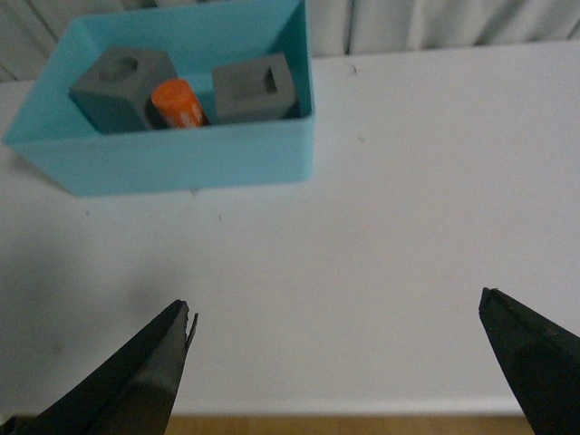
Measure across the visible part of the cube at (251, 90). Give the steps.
True size ≈ 8.8 cm
Endpoints: (215, 97), (293, 83)
Size in pixels = √((293 - 215)² + (97 - 83)²) = 79 px
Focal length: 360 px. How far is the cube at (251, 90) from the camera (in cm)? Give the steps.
Depth = focal length × true size / size in pixels = 360 × 8.8 / 79 = 40.1 cm
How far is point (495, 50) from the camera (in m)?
0.53
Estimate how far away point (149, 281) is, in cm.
38.0
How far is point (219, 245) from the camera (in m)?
0.40
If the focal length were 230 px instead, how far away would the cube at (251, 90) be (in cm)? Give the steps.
Depth = focal length × true size / size in pixels = 230 × 8.8 / 79 = 25.6 cm
